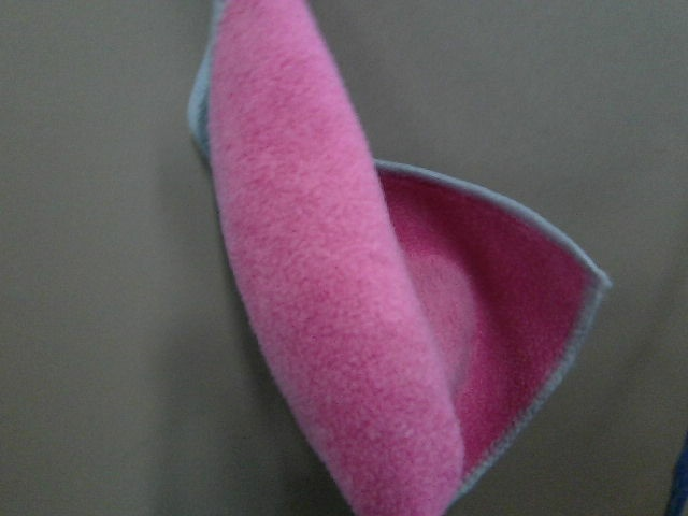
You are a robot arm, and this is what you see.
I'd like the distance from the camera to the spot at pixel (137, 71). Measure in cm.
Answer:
~18.8 cm
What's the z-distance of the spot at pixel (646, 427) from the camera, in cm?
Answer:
~20.4 cm
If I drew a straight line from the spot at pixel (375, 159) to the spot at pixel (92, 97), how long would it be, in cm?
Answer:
~11.2 cm
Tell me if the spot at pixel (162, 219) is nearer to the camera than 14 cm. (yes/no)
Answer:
no
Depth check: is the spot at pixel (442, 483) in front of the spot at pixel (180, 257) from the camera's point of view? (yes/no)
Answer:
yes
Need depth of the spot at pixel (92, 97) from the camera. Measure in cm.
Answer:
~19.2 cm
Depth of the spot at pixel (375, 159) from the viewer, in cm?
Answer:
~18.8 cm
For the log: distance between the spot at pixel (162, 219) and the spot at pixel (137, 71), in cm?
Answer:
~5.7 cm
